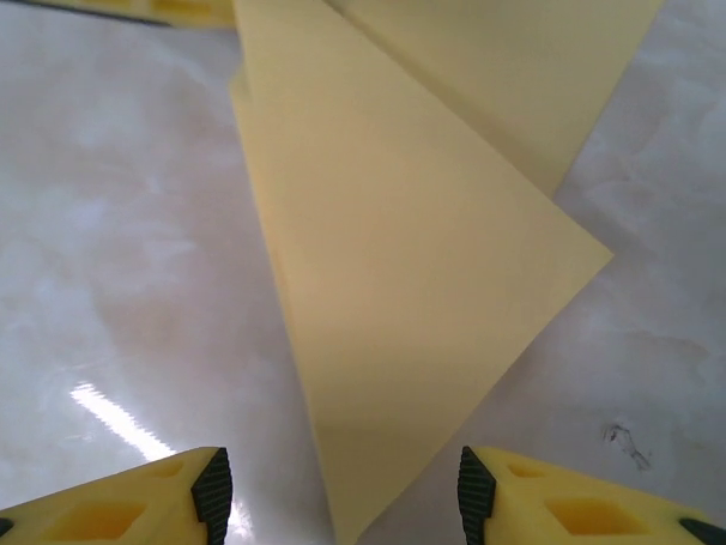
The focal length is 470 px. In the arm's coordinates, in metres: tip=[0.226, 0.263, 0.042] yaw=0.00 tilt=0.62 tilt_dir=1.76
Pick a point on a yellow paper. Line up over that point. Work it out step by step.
Yellow paper: at (415, 265)
Where the gripper would land: (359, 447)
Gap right in the image ≈ 0.016 m
Gap up in the image ≈ 0.047 m
Image right, in the arm's axes = (cos(yaw), sin(yaw)) = (cos(0.00), sin(0.00)) = (1.000, 0.000)
Image up, in the arm's axes = (-sin(yaw), cos(yaw)) = (0.000, 1.000)
Move = gap right × image right + gap up × image up = 0.016 × (1.000, 0.000) + 0.047 × (0.000, 1.000) = (0.016, 0.047) m
Target = tip + move = (0.226, 0.263) + (0.016, 0.047) = (0.242, 0.310) m
Length of the move = √(0.016² + 0.047²) = 0.050 m
Lined up before the move (within 0.02 m)? 0.050 ≥ 0.02, so no
